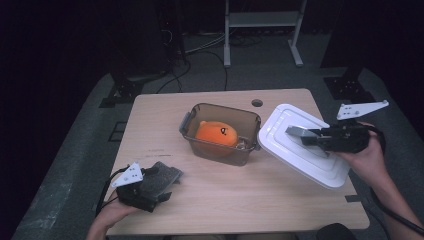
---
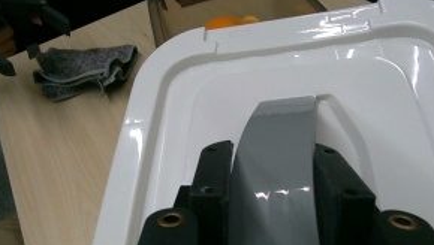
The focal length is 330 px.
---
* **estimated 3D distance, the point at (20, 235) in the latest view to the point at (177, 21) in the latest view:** 14 inches
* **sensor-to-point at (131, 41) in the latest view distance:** 23 inches
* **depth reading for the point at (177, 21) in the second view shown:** 17 inches
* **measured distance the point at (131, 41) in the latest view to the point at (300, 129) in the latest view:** 21 inches
